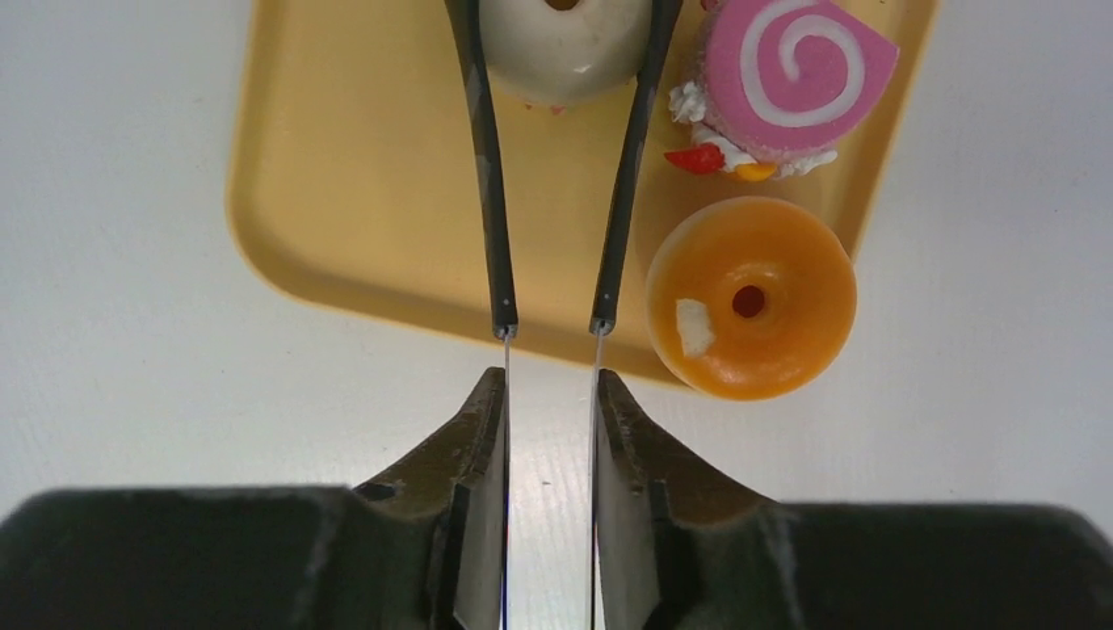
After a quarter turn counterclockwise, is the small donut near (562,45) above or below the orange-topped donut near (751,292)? Below
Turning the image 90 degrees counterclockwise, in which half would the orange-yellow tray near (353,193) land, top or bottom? Bottom
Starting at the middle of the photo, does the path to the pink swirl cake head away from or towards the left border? Away from
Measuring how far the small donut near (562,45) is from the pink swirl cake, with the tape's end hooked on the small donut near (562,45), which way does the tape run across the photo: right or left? Right
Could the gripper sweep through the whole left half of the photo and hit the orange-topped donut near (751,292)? No
